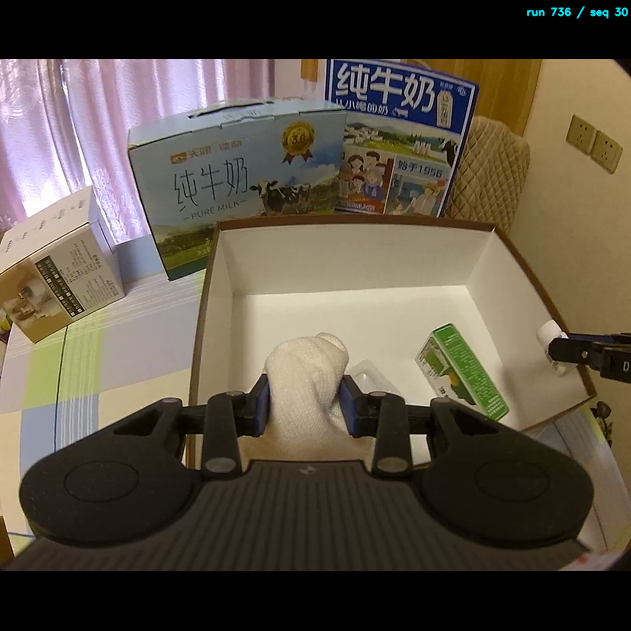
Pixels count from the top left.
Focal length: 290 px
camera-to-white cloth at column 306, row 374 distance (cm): 13.2
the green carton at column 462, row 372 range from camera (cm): 25.1
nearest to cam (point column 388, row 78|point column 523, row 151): point column 388, row 78
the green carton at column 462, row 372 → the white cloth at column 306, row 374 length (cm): 19.3
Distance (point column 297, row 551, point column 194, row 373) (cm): 16.2
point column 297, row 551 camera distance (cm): 3.7
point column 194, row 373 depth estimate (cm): 18.1
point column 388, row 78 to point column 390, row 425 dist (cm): 44.2
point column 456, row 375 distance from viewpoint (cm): 25.5
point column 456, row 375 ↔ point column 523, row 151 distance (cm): 74.3
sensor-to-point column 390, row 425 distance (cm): 8.0
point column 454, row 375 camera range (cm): 25.7
